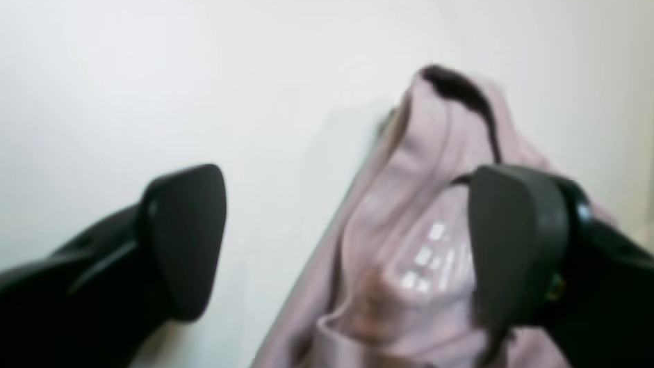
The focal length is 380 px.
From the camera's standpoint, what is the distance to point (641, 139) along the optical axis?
397mm

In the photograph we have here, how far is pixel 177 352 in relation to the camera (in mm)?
148

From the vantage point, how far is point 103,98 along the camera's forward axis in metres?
0.142

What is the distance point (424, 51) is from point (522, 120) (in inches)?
4.18

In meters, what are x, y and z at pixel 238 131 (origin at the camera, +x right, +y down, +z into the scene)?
(-0.037, -0.022, 0.167)

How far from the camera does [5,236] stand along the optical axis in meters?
0.125

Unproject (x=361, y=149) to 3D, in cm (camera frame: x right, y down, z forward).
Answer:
(1.9, -1.8, 20.0)

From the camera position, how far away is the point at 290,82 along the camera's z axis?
0.181 m

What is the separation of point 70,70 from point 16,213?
0.051 meters

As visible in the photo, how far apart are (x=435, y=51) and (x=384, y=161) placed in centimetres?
8.3

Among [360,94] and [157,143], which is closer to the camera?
[157,143]

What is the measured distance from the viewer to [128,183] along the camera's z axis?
145 mm

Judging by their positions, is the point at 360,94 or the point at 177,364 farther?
the point at 360,94

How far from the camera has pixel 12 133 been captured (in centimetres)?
12.9

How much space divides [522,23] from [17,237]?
32.1 cm

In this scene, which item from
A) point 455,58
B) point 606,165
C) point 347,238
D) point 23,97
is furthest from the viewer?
point 606,165

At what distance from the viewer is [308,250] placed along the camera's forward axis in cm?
18.0

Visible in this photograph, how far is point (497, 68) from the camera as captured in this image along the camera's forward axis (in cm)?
26.4

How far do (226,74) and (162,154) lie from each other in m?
0.043

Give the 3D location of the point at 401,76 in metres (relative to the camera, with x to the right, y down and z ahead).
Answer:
(0.042, -0.060, 0.216)

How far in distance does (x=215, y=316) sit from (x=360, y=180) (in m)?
0.094

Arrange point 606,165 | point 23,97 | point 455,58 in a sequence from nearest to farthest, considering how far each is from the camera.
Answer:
point 23,97
point 455,58
point 606,165

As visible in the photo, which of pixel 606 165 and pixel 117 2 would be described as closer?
pixel 117 2
